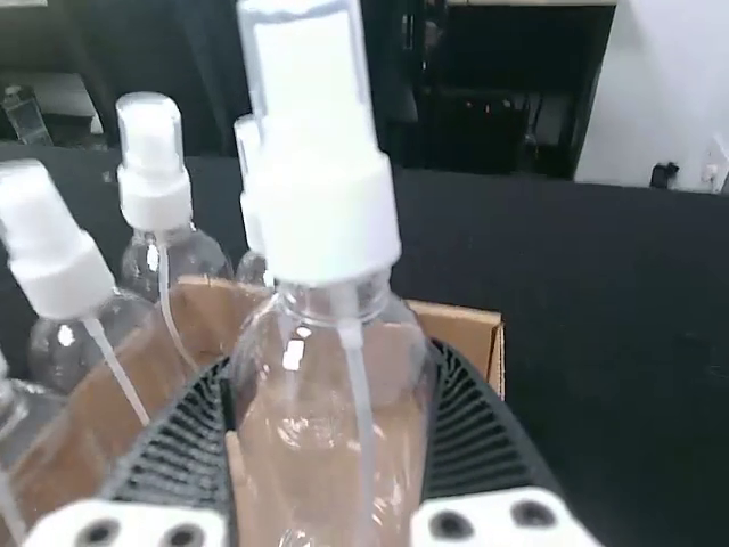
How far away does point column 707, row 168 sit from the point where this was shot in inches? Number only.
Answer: 62.2
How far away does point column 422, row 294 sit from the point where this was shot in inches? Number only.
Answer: 12.5
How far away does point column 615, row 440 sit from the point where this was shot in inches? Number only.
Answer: 8.9
